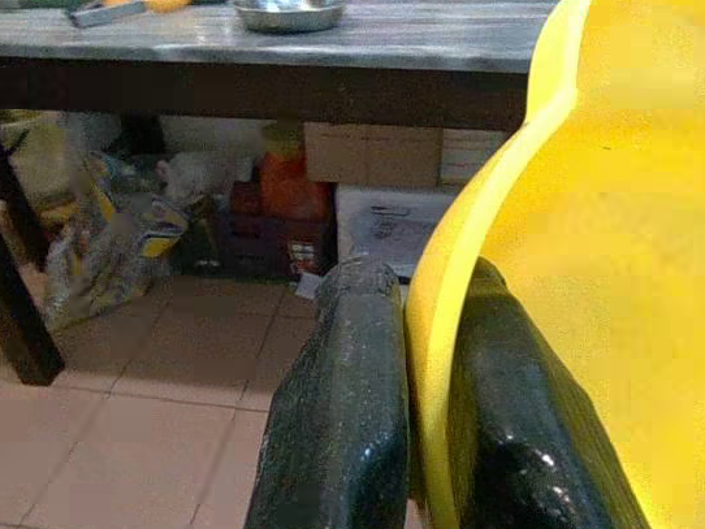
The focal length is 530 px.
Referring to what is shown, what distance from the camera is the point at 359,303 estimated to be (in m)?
0.072

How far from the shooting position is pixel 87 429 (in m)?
1.022

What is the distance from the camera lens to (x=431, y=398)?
0.064 meters

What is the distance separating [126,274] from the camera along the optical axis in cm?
124.7

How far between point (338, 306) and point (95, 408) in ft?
3.760

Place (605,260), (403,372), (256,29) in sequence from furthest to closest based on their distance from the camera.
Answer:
(256,29) > (605,260) > (403,372)

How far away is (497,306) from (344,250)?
1.195 m

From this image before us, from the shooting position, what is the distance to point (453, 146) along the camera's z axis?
45.26 inches

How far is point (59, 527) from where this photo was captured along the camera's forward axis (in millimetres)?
889

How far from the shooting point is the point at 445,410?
0.064m

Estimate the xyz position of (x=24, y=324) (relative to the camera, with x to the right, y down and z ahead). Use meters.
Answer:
(-0.626, 0.113, 1.015)

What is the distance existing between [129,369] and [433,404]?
1.206 metres

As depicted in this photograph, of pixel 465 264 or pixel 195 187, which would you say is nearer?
pixel 465 264

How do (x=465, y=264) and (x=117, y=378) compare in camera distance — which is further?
(x=117, y=378)

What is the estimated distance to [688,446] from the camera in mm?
133

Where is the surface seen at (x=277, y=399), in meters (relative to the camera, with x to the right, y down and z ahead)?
(-0.009, 0.017, 0.065)

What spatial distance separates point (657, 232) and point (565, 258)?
29 millimetres

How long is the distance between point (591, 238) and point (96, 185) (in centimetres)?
121.1

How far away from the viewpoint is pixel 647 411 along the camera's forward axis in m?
0.134

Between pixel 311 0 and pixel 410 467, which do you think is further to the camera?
pixel 311 0

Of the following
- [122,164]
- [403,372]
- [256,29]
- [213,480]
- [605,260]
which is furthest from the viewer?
[122,164]

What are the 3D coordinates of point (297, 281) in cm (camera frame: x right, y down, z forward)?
(-14.6, 4.3, 138.7)
